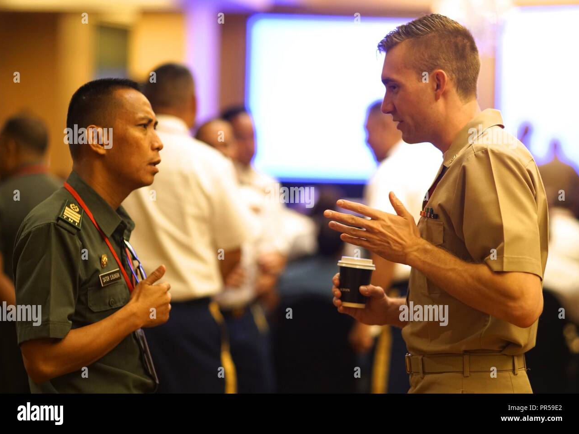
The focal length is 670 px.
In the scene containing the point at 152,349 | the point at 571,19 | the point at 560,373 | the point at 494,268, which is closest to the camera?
the point at 494,268

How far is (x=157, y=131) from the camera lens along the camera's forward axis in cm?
276

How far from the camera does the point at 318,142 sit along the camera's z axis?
7070 mm

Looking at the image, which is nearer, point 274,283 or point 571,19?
point 274,283

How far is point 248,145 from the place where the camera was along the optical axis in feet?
13.7

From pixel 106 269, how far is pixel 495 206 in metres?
0.94

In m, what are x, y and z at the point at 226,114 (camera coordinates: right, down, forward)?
(-0.40, -0.65, 4.28)

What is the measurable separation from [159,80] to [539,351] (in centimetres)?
227

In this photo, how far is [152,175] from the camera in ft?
5.89

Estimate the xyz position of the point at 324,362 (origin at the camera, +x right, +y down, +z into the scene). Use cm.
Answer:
(19, 81, 374)

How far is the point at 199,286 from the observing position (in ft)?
8.92

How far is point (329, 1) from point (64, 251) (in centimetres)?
607

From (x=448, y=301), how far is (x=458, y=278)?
135mm

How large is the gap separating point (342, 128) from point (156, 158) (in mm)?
5364

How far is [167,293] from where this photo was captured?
170 centimetres

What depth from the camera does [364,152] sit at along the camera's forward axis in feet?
23.1

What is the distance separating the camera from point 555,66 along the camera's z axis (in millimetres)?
6534

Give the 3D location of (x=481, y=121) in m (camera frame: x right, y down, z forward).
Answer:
(0.48, -0.24, 1.69)

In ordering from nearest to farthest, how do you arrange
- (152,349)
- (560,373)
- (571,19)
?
(152,349) < (560,373) < (571,19)

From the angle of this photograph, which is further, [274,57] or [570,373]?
[274,57]

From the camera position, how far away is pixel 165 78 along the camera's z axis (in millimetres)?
2844

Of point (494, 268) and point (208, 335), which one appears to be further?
point (208, 335)

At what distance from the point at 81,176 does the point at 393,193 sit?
0.80 meters
